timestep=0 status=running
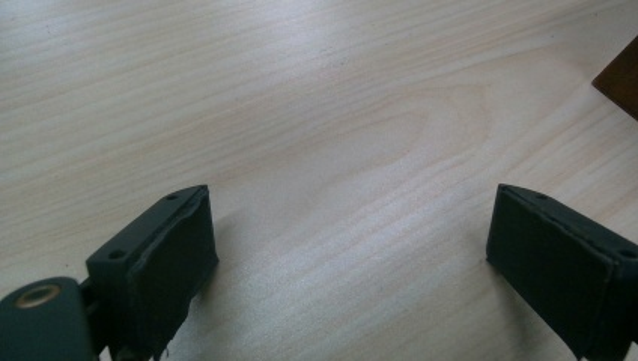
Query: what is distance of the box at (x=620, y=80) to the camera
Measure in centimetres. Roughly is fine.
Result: 13
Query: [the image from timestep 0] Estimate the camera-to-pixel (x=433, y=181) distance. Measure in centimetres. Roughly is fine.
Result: 11
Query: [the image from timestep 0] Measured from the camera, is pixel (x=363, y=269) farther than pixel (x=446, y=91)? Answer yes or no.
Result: no
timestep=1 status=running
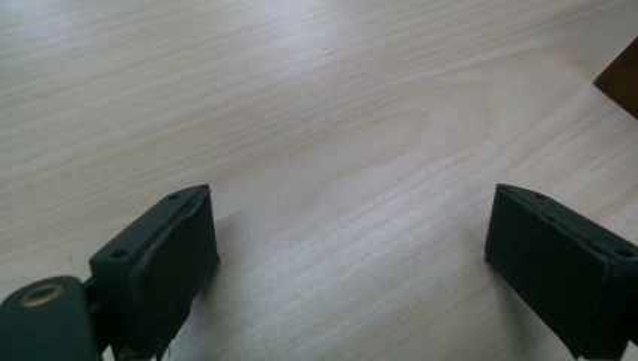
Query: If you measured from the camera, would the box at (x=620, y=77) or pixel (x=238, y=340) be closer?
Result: pixel (x=238, y=340)
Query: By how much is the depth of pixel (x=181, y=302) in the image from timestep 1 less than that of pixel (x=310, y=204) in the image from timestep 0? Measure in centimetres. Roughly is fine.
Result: 4
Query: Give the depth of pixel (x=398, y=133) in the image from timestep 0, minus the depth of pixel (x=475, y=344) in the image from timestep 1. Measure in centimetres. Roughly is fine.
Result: 3
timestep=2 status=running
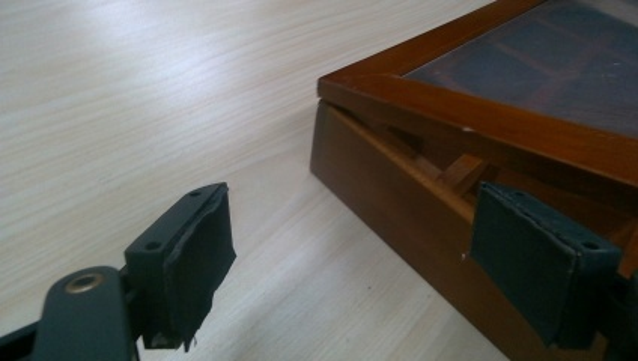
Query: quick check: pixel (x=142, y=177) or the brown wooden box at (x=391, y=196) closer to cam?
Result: brown wooden box at (x=391, y=196)
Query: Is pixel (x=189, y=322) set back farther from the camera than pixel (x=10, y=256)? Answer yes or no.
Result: no
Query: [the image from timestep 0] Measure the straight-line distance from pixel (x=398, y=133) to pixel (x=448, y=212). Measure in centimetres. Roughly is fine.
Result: 4
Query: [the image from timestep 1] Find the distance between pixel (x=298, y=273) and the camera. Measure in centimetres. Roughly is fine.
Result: 10
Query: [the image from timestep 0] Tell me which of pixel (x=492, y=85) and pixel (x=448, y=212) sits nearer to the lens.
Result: pixel (x=448, y=212)
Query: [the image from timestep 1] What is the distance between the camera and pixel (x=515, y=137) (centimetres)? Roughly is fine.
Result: 12
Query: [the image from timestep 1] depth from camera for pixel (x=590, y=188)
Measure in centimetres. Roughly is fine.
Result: 11
